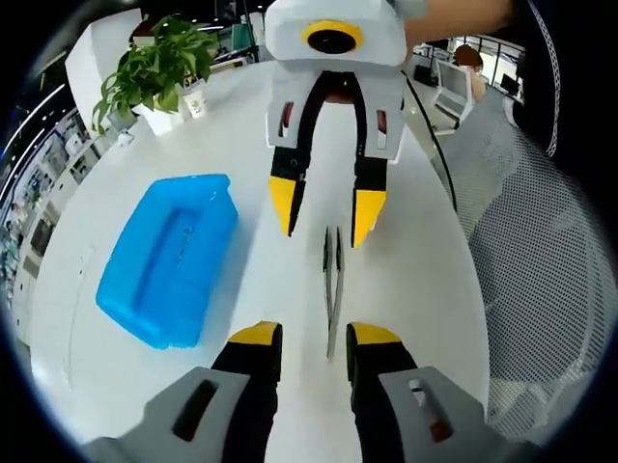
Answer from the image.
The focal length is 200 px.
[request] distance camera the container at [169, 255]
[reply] The depth is 0.191 m.
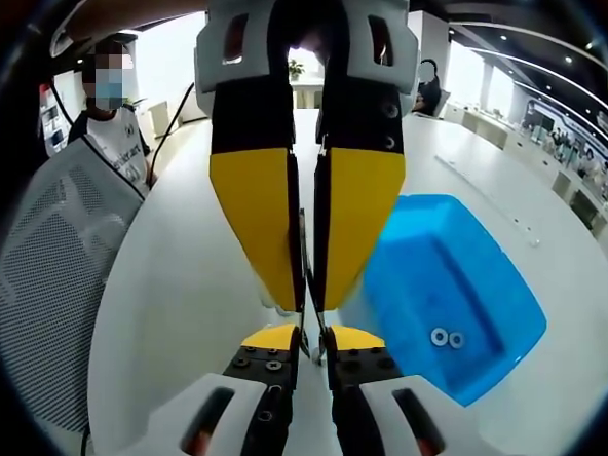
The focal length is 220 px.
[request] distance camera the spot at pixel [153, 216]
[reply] The depth is 0.248 m.
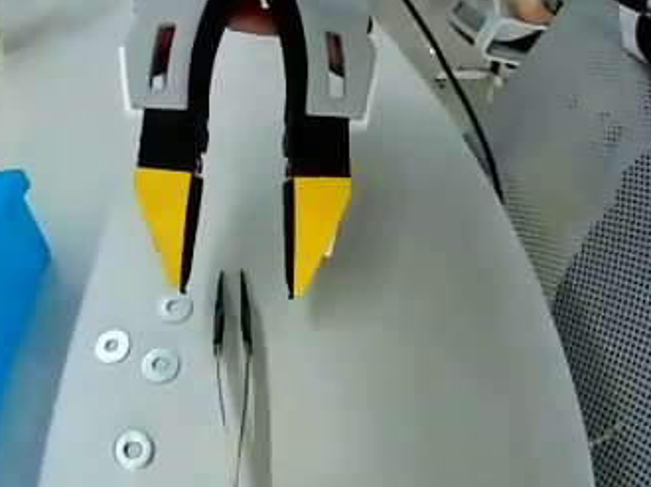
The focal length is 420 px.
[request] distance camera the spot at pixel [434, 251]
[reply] The depth is 0.217 m.
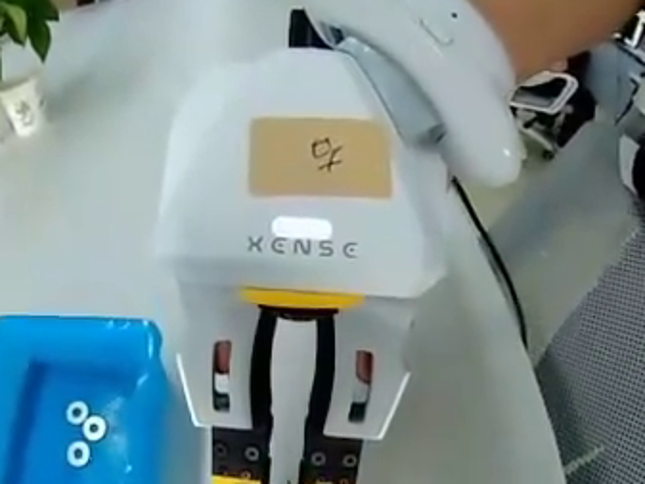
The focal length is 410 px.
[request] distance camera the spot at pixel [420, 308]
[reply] The depth is 0.296 m.
